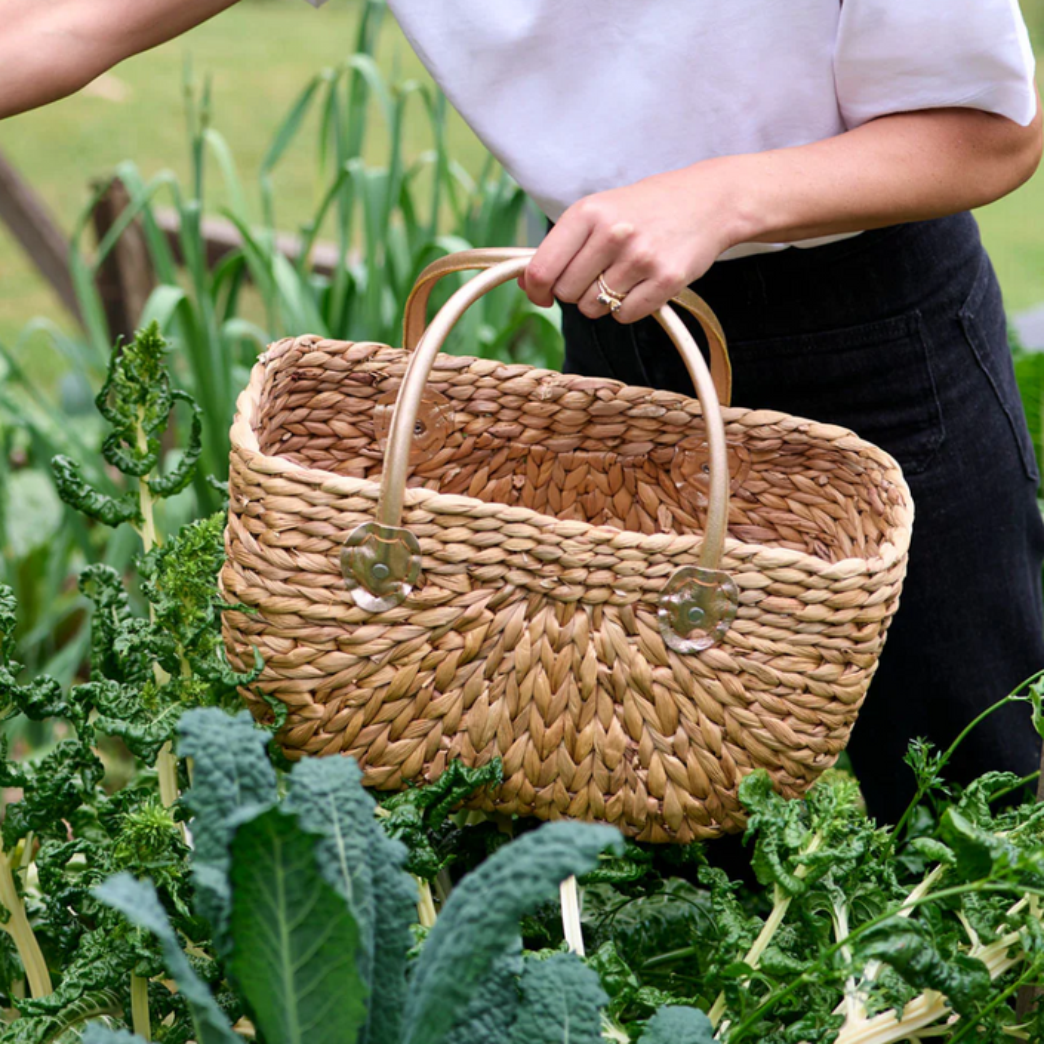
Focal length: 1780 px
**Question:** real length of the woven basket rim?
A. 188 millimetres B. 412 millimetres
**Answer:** B

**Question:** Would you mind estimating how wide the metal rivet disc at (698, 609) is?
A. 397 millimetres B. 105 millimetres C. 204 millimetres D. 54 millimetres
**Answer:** D

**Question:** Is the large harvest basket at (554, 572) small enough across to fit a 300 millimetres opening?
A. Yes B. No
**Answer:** B

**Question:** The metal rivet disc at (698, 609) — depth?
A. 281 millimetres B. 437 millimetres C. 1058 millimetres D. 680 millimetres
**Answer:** C

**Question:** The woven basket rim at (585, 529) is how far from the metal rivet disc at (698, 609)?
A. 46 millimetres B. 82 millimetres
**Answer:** B

